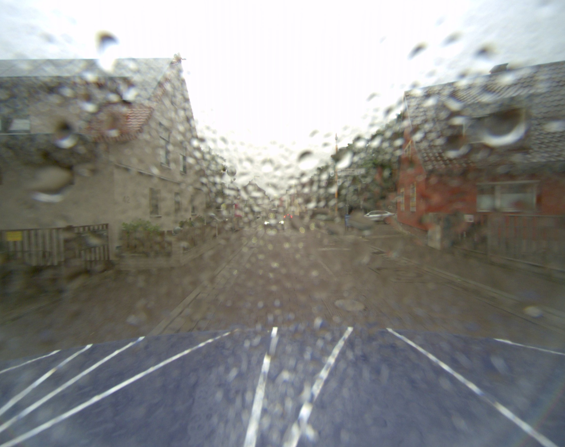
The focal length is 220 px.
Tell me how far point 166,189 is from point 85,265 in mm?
3831

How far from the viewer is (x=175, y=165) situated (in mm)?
9624

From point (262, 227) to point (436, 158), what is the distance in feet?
53.4

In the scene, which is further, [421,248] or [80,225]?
[421,248]

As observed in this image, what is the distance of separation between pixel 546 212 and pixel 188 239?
11830mm

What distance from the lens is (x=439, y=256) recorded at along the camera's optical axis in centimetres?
812

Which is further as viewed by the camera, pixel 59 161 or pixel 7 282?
pixel 59 161

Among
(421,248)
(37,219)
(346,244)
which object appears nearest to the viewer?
(37,219)

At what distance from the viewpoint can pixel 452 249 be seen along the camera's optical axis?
764 centimetres

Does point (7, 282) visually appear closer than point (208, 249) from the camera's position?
Yes

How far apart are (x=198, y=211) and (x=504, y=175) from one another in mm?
13162

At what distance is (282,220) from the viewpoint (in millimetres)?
21332

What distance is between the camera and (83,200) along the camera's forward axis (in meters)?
5.58

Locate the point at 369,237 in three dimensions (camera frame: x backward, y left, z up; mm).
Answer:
(-14404, -5512, -855)

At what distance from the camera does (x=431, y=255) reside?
844 cm

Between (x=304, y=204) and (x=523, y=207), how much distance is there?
44886mm

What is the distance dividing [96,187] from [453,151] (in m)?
12.2

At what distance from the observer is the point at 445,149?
30.7 ft

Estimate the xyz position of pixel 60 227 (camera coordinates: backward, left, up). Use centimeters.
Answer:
(-561, 578, -9)

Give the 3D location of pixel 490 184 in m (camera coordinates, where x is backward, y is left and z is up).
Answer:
(-8.22, -7.45, 1.41)

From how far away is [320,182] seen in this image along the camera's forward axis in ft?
117

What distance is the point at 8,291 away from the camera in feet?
14.5

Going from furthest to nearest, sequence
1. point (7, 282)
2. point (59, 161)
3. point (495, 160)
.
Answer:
point (495, 160), point (59, 161), point (7, 282)
